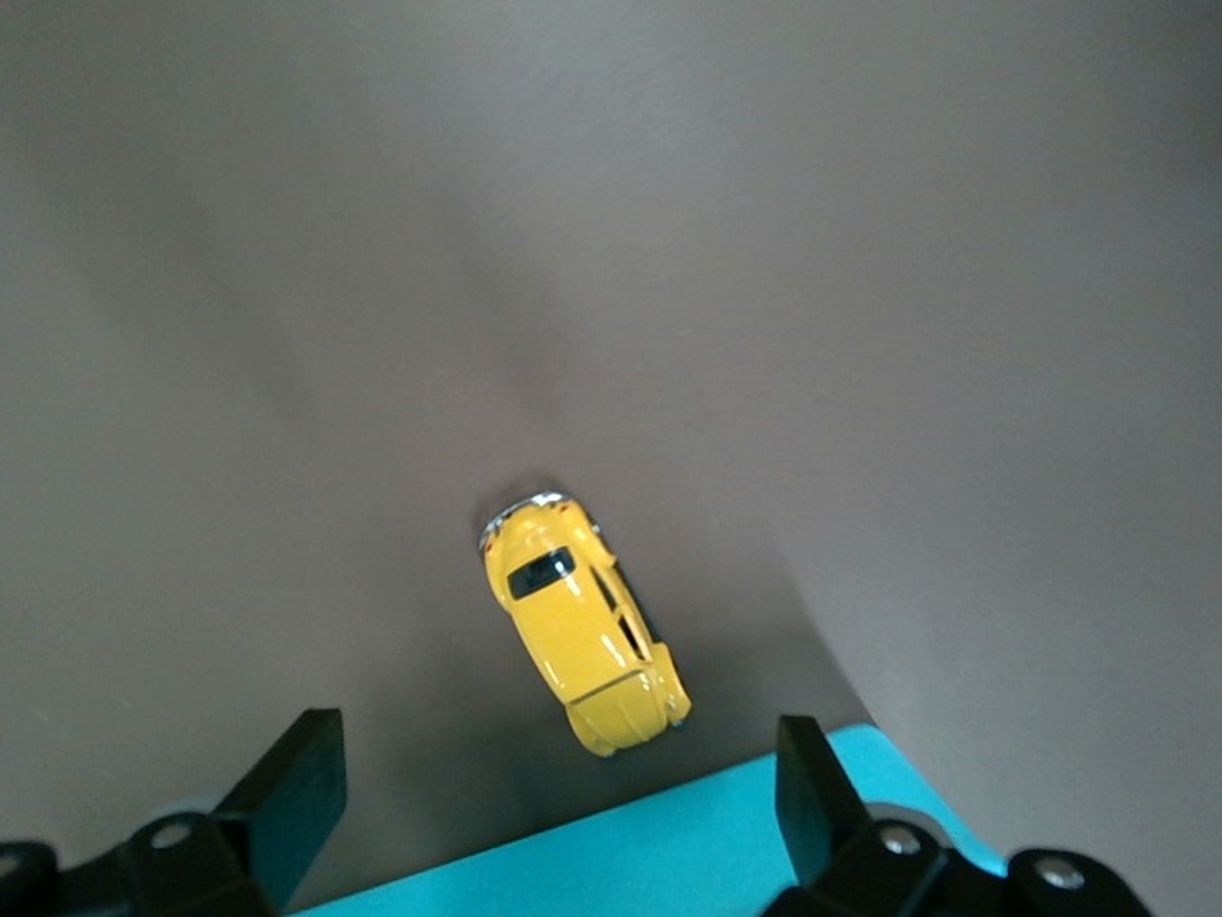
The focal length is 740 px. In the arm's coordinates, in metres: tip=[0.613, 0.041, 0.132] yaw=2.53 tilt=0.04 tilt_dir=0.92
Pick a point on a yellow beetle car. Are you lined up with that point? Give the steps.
Yellow beetle car: pixel (600, 658)
Going straight down, the gripper lands at: (584, 570)
Gap right in the image ≈ 0.005 m
Gap up in the image ≈ -0.033 m
Image right, in the arm's axes = (cos(yaw), sin(yaw)) = (cos(2.53), sin(2.53)) = (-0.819, 0.574)
Image up, in the arm's axes = (-sin(yaw), cos(yaw)) = (-0.574, -0.819)
Move = gap right × image right + gap up × image up = 0.005 × (-0.819, 0.574) + (-0.033) × (-0.574, -0.819) = (0.015, 0.030) m
New position = tip + move = (0.613, 0.041) + (0.015, 0.030) = (0.628, 0.071) m
Distance to move = √(0.015² + 0.030²) = 0.034 m
Lined up (within 0.02 m)? 0.034 ≥ 0.02, so no
